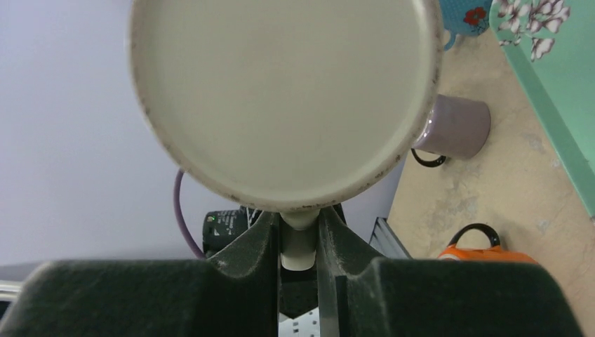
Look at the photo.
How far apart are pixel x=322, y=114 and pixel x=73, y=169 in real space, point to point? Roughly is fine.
around 72 centimeters

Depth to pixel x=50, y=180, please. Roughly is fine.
around 64 centimeters

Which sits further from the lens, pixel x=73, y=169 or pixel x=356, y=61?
pixel x=73, y=169

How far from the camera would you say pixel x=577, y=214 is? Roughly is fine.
around 29 centimeters

